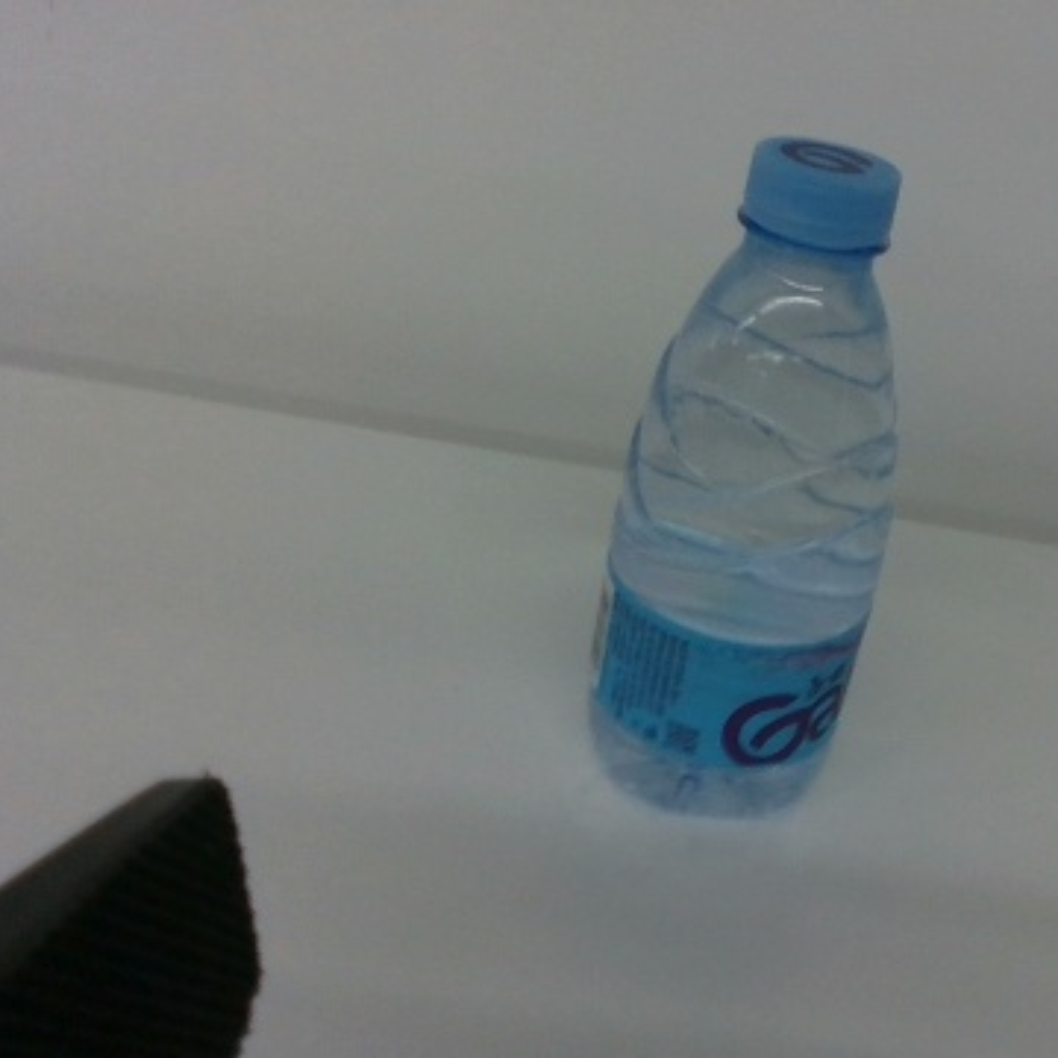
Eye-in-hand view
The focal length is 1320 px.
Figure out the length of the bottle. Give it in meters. 0.16
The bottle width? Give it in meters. 0.06
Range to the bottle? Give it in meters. 0.29
